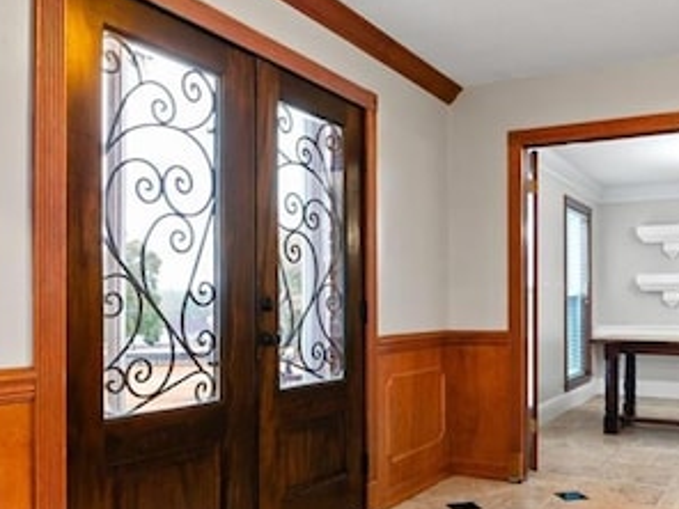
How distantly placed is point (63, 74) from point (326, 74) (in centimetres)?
131

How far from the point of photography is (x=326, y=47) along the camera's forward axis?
122 inches

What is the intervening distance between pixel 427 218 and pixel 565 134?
3.15 feet

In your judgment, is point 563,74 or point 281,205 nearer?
point 281,205

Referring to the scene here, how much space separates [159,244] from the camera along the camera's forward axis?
2.29 meters

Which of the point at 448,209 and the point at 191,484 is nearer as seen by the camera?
the point at 191,484

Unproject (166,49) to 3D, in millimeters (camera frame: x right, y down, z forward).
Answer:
(-559, -682, 2351)

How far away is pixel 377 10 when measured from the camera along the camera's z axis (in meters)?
3.11

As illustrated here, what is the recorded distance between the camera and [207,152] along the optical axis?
2475 mm

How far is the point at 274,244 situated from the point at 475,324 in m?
1.68

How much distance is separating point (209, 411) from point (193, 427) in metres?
0.09

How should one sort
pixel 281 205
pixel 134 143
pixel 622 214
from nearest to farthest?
pixel 134 143 → pixel 281 205 → pixel 622 214

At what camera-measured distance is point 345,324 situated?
3.14 m

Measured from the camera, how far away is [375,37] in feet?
10.9

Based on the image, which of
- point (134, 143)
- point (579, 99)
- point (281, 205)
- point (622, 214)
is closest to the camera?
point (134, 143)

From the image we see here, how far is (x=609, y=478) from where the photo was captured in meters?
3.61

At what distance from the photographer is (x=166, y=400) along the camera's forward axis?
7.44 ft

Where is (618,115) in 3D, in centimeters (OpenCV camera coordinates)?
(162, -80, 356)

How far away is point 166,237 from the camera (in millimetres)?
2311

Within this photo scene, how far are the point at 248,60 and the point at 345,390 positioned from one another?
152cm

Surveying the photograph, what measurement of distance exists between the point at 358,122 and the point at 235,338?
137 centimetres

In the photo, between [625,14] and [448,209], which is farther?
[448,209]

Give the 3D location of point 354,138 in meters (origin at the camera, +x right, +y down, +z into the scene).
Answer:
(0.10, -0.57, 3.28)
